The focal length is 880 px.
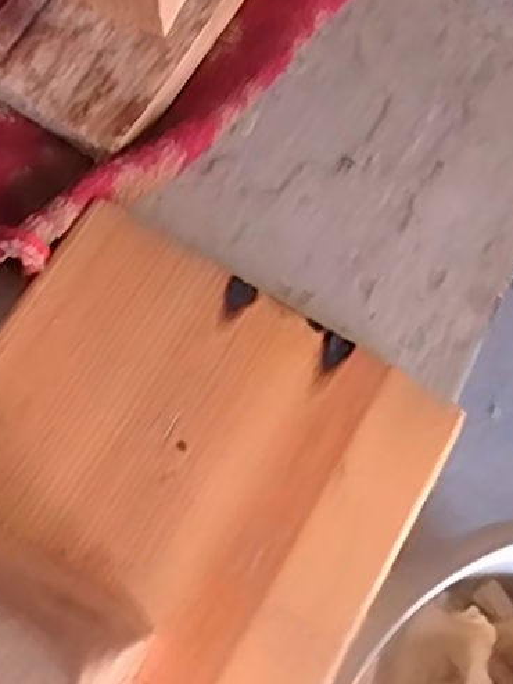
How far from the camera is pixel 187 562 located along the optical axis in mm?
261

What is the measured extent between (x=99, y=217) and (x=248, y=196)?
0.202 ft

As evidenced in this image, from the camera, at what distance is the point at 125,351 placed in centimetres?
27.8

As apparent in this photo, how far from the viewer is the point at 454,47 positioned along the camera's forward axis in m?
0.349

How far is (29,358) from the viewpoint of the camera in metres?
0.274

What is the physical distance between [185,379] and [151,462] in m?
0.028

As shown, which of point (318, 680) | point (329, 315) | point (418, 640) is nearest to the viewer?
point (318, 680)

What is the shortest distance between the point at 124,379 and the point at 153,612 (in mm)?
69

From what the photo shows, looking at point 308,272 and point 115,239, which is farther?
point 308,272

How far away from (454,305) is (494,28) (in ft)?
0.393

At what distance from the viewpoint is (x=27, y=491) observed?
0.859ft

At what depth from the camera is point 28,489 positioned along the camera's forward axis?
0.860ft

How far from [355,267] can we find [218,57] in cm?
10.0

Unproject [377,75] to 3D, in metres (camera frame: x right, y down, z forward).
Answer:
(0.047, -0.105, 0.344)

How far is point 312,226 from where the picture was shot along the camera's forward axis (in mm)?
323

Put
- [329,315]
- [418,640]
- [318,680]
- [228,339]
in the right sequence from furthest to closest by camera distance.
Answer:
1. [418,640]
2. [329,315]
3. [228,339]
4. [318,680]

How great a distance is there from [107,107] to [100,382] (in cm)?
10.3

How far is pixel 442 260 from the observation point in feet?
1.059

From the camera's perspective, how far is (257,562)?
0.263 m

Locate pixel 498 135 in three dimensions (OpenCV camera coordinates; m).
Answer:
(0.091, -0.079, 0.338)

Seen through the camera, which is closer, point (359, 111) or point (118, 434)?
point (118, 434)

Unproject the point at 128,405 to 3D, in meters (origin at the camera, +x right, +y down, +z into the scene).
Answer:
(-0.040, 0.020, 0.274)

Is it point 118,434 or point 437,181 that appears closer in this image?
point 118,434
